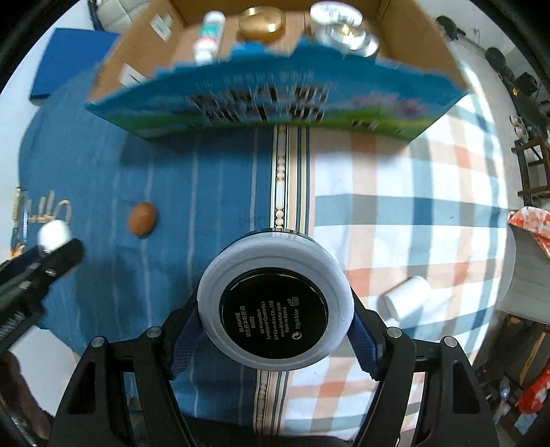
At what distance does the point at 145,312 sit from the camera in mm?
230

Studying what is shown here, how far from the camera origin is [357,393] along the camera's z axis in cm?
20.1

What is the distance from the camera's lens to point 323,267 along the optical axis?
0.083 meters

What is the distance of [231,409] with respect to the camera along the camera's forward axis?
0.716 ft

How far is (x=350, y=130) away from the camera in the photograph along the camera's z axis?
0.632 ft

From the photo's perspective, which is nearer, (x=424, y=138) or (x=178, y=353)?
(x=178, y=353)

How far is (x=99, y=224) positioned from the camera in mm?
237

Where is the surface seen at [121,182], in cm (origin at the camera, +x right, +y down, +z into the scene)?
(-20.8, -6.9, 22.9)

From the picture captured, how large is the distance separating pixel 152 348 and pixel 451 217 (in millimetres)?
289

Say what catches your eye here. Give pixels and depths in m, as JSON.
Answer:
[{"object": "box", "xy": [275, 103], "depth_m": 0.155}, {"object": "round compact", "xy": [275, 304], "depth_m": 0.085}]

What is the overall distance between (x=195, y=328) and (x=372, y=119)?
0.212 meters

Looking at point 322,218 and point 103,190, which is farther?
point 103,190

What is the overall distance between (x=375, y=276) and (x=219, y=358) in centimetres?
20.2

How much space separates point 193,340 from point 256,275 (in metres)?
0.043

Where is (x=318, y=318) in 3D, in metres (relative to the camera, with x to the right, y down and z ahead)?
(0.019, 0.037, 0.085)

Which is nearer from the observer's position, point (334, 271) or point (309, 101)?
point (334, 271)

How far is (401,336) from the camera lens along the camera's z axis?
65mm

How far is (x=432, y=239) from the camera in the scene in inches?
7.40
